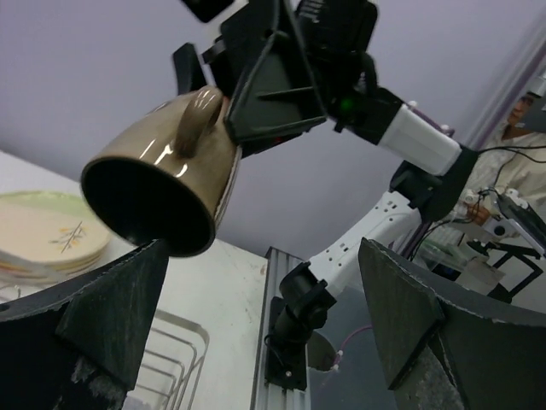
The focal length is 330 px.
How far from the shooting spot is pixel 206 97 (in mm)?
129

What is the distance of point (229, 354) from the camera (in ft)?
1.750

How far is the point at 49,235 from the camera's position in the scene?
537 millimetres

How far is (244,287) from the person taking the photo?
0.699 meters

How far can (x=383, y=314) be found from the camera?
0.122m

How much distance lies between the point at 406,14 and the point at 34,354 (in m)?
0.773

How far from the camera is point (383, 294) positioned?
0.123 m

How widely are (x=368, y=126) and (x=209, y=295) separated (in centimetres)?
44.2

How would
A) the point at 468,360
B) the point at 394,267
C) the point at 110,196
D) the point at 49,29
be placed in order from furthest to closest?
the point at 49,29 → the point at 110,196 → the point at 394,267 → the point at 468,360

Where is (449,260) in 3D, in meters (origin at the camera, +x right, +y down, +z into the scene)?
(0.618, 0.192, 1.195)

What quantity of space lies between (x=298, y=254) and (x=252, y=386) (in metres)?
0.423

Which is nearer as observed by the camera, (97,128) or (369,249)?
(369,249)

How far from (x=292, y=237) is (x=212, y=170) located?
0.725 m

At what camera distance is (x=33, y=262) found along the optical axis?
18.58 inches

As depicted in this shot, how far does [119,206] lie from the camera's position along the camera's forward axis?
0.172 meters

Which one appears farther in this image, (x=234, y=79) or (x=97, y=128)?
(x=97, y=128)

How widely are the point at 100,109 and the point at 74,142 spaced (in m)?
0.107

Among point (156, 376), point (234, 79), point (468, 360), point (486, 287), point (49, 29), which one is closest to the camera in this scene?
point (468, 360)

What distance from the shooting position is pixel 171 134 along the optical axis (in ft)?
0.478

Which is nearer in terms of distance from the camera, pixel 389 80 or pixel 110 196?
pixel 110 196

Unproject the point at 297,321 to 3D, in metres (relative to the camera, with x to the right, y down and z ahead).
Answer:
(0.031, 0.186, 0.543)

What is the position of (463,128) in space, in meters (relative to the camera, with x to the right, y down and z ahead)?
(0.415, -0.177, 0.739)

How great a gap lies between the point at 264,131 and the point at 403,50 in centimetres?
61.9
